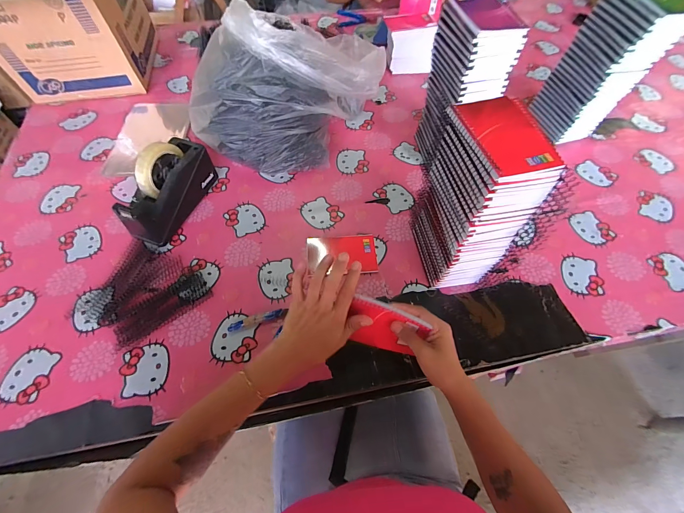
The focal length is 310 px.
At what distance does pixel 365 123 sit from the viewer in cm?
79.3

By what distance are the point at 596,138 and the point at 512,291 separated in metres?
0.539

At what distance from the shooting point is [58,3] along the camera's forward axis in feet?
2.171

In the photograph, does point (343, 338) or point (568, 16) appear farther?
point (568, 16)

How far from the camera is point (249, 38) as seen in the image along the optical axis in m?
0.552

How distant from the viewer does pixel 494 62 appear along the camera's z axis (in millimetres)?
505

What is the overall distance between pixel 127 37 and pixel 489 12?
85.6 cm

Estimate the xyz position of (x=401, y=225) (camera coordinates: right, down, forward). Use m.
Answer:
(0.123, -0.065, 0.634)

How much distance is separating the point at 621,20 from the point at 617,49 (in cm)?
4.8

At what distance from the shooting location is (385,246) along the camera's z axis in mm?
608

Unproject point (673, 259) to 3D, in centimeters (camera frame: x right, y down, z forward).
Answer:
(66.0, 0.7, 61.0)

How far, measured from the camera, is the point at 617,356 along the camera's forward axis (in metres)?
1.452

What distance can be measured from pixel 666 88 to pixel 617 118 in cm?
25.0

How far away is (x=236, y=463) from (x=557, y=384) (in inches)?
55.48

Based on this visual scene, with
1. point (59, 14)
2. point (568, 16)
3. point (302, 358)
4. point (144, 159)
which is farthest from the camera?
point (568, 16)

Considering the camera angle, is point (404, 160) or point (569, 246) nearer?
point (569, 246)

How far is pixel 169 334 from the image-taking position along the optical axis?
517 millimetres

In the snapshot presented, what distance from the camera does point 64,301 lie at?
1.798ft

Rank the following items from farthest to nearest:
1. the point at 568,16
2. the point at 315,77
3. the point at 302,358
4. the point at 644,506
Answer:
1. the point at 644,506
2. the point at 568,16
3. the point at 315,77
4. the point at 302,358

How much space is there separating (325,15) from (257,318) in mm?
1127

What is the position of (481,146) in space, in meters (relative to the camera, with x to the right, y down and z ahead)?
(0.161, -0.127, 0.353)

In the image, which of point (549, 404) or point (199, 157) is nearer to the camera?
point (199, 157)

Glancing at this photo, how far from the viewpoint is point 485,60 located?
498 millimetres
